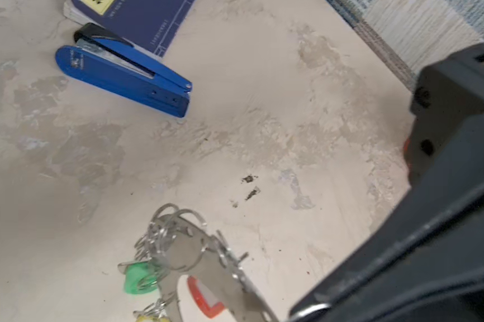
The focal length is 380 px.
Can I get the width of the blue stapler near (103, 61)?
Options: 89 mm | 57 mm
57 mm
What is the distance between the camera and the blue stapler near (103, 61)?
Options: 421 mm | 855 mm
421 mm
